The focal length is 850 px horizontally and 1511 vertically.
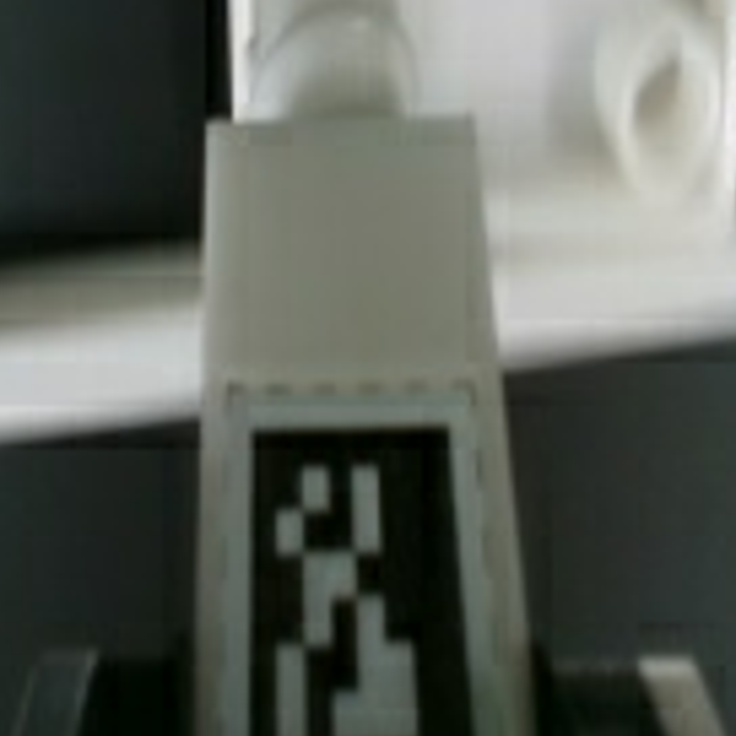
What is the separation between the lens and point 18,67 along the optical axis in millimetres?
282

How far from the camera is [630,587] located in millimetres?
385

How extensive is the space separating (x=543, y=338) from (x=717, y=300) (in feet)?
0.207

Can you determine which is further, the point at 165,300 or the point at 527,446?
the point at 527,446

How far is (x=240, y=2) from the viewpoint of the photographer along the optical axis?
280 mm

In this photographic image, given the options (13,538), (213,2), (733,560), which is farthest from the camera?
(733,560)

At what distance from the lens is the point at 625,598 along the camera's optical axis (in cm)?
38.6

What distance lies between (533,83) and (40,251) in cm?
17.9

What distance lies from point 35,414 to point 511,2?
18.4 cm

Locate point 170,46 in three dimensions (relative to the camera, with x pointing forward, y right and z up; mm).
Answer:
(285, -68, 62)

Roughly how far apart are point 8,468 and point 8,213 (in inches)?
2.45

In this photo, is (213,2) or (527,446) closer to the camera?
(213,2)

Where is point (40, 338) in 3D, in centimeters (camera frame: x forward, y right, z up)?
(28.6, -11.2, 0.6)

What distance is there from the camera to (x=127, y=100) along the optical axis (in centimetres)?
28.9

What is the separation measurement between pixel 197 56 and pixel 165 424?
3.41 inches

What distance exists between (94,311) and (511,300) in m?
0.147

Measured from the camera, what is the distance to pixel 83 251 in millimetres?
303

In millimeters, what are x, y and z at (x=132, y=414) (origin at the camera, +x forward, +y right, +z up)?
(326, -91, -10)

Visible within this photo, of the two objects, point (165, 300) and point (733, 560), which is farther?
point (733, 560)

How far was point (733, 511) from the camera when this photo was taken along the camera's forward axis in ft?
1.237

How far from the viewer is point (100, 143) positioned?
0.961ft

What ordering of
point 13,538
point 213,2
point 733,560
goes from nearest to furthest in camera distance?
point 213,2, point 13,538, point 733,560

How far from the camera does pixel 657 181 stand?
0.975ft
